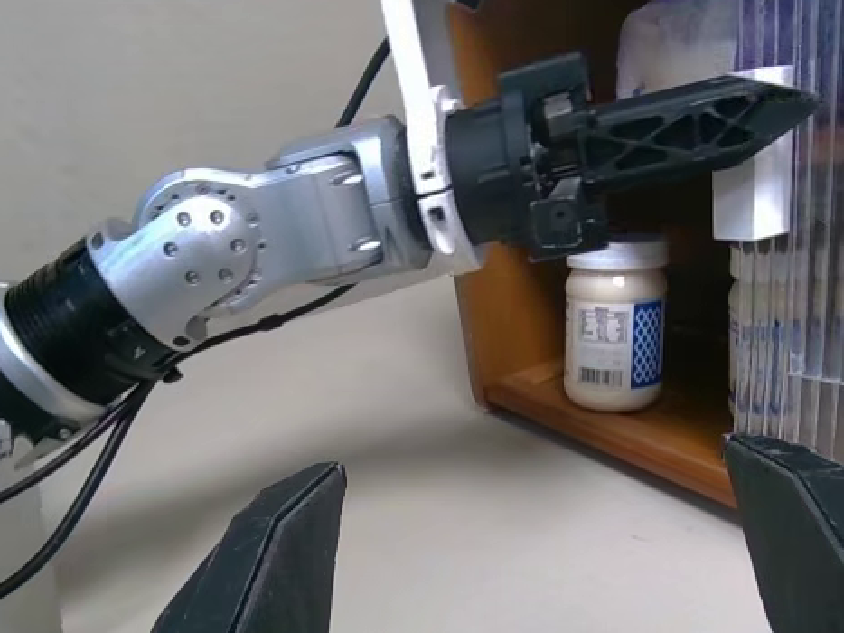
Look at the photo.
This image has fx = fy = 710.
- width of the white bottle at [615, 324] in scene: 51 mm
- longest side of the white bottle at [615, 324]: 87 mm
